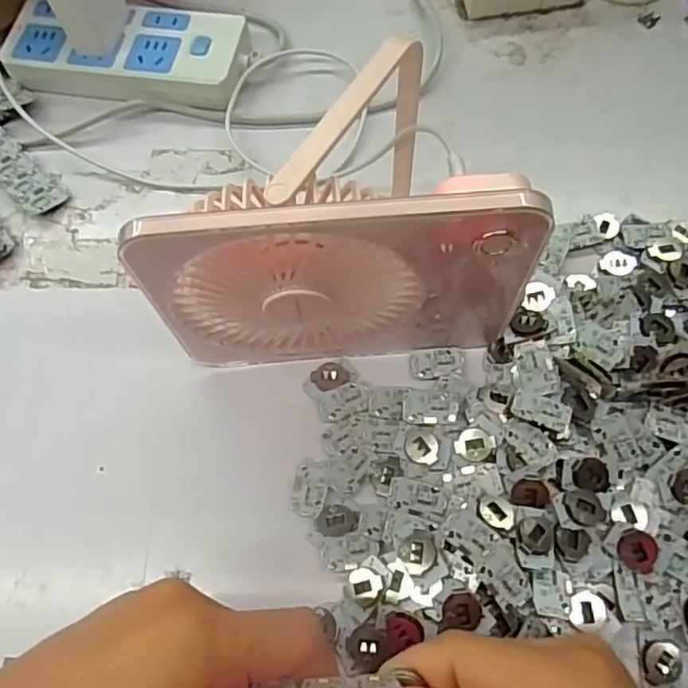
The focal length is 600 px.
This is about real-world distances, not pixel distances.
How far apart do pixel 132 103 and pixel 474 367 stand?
0.299m

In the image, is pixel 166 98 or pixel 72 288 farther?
pixel 166 98

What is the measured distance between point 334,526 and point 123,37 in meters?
0.365

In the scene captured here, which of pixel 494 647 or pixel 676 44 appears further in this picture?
pixel 676 44

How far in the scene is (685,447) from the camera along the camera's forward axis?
12.14 inches

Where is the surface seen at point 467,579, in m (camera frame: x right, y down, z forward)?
(0.059, 0.113, 0.286)

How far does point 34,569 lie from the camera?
312mm

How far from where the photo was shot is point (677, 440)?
12.21 inches

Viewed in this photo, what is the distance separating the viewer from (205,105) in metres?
0.412

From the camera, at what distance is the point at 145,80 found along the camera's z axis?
0.412m

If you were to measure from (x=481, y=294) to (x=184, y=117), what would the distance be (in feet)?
0.833

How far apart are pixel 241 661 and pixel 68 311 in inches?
10.11

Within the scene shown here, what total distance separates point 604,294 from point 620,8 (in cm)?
25.7

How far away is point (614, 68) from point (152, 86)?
1.084ft

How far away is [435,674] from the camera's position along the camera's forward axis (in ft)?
0.687

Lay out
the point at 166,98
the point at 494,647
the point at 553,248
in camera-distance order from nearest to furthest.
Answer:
the point at 494,647
the point at 553,248
the point at 166,98

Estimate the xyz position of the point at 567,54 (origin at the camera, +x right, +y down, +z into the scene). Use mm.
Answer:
(164, -213, 440)

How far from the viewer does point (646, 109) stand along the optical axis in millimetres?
421

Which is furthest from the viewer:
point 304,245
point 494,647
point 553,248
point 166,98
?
point 166,98

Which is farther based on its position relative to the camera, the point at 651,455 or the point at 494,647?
the point at 651,455

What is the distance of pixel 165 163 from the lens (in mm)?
413

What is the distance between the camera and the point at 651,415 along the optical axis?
317 millimetres

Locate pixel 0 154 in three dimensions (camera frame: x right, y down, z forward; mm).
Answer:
(-234, -130, 408)
